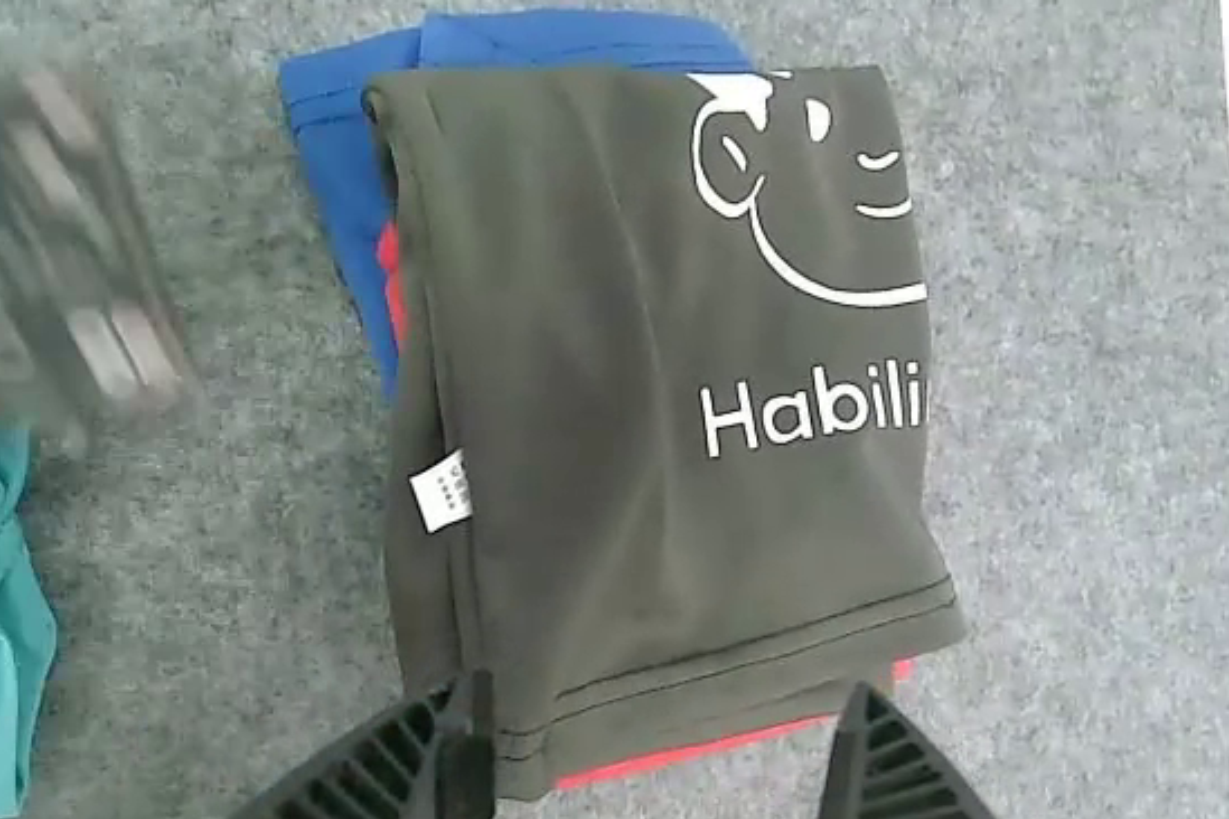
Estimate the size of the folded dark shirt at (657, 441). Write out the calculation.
Physical size ≈ 17.6 cm
Opposite edges: (619, 66), (689, 745)
Apparent size = √((689 - 619)² + (745 - 66)²) = 683 px
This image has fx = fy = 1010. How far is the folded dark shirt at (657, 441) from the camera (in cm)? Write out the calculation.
Depth = focal length · physical size / apparent size = 1010 · 17.6 / 683 = 26.0 cm
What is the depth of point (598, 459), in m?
0.238
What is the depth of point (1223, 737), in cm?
41.1
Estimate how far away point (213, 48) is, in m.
0.280
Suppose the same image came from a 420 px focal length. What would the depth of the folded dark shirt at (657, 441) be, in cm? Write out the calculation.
Depth = focal length · physical size / apparent size = 420 · 17.6 / 683 = 10.8 cm
